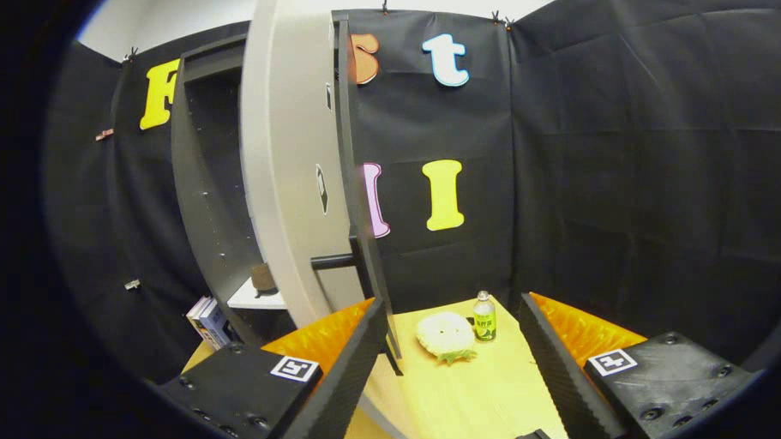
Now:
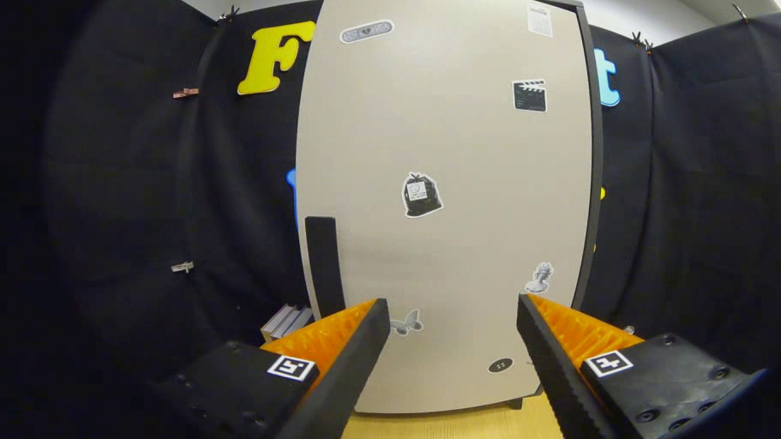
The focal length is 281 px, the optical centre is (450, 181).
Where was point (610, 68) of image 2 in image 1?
[459, 50]
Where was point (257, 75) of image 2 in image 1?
[153, 110]
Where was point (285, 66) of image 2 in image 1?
[171, 99]
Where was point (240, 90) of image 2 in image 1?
[142, 125]
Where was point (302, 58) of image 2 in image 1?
[186, 91]
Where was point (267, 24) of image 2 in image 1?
[158, 61]
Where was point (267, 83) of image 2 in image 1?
[160, 116]
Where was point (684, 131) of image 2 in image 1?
[541, 99]
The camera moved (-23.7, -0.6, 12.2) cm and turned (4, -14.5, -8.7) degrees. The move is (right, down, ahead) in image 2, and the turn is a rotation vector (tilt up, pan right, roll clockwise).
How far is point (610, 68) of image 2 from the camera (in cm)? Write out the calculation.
Same point in image 1: (459, 50)
Lens distortion: too large to triangulate
Depth by eye ≈ 82.5 cm
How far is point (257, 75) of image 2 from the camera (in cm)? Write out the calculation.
Same point in image 1: (153, 110)
Lens distortion: too large to triangulate
Depth by eye ≈ 71.1 cm
